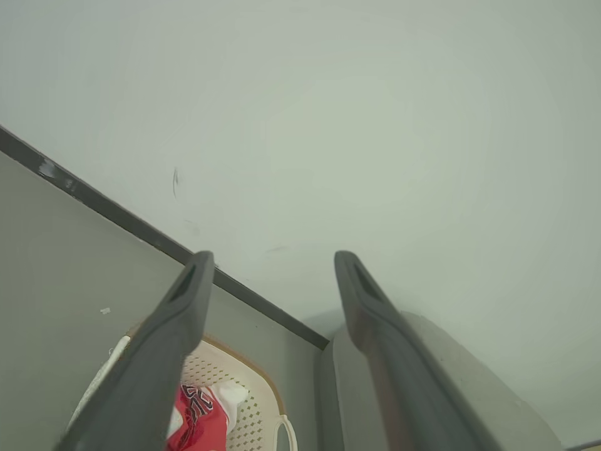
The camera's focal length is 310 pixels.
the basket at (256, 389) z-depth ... 517 millimetres
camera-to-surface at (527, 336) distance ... 901 millimetres
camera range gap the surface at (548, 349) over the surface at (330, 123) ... 416 millimetres
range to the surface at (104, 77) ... 469 millimetres
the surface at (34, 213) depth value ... 514 millimetres
